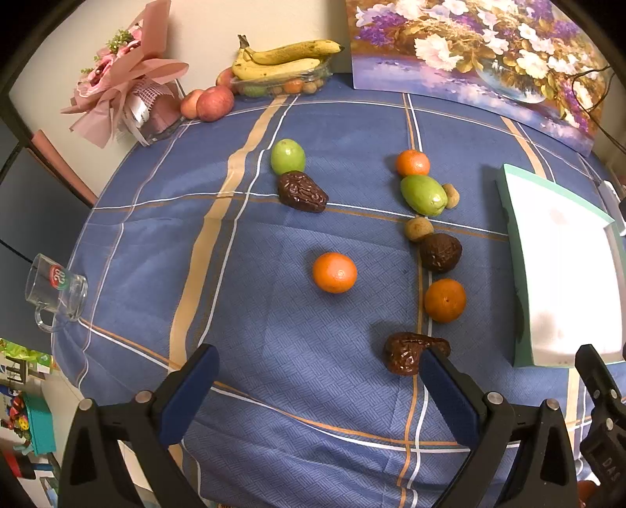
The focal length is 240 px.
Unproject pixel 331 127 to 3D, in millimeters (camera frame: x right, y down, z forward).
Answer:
(21, -205, 291)

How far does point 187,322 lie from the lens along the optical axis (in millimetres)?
214

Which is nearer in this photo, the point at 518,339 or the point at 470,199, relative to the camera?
the point at 518,339

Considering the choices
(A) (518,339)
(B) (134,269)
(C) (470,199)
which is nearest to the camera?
(A) (518,339)

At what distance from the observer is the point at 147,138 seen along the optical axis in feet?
1.217

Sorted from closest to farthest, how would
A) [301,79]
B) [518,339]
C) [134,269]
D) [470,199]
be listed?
1. [518,339]
2. [470,199]
3. [134,269]
4. [301,79]

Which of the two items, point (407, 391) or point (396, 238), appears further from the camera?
point (396, 238)

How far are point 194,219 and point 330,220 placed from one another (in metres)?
0.167

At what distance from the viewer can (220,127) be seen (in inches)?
13.65

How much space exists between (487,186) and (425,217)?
109 millimetres

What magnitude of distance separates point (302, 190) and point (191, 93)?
1.331 ft

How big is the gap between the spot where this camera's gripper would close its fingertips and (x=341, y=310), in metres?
0.072

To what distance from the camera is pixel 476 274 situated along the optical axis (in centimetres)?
19.2

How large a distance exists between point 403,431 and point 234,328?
171 mm

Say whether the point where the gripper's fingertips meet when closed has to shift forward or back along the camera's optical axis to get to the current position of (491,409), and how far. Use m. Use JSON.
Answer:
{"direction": "back", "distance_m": 0.076}

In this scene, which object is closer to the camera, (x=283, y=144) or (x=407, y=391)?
(x=407, y=391)

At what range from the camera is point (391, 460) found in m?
0.141

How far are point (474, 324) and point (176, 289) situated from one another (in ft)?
0.979

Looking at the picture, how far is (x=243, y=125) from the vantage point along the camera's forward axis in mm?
332

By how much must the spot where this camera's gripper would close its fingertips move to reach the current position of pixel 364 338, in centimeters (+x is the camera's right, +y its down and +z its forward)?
(3.9, 1.8, 5.7)

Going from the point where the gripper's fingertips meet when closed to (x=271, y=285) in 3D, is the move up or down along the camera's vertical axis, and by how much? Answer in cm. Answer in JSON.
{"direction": "up", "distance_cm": 2.5}

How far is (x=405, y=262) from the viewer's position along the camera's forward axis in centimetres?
20.6

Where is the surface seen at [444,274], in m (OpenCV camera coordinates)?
(0.116, 0.000, 0.197)

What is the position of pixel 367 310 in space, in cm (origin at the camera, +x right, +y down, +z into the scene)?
(4.3, 3.0, 19.6)

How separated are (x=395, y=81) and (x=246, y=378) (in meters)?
0.490

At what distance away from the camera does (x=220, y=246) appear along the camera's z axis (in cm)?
24.1

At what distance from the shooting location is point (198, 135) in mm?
350
